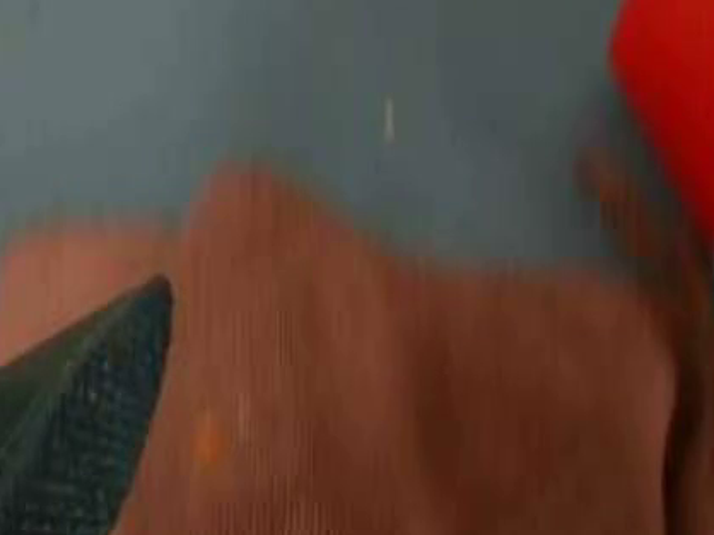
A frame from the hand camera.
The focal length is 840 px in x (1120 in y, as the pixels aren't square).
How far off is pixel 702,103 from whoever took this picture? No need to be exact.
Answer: The estimated depth of pixel 702,103 from the camera is 21 centimetres.
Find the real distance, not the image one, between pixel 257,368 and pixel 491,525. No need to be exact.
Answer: Straight-line distance, pixel 257,368 to pixel 491,525: 5 centimetres.
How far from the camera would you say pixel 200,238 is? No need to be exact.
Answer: From where the picture was taken, pixel 200,238 is about 19 centimetres away.
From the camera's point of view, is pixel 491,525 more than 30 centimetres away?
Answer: no
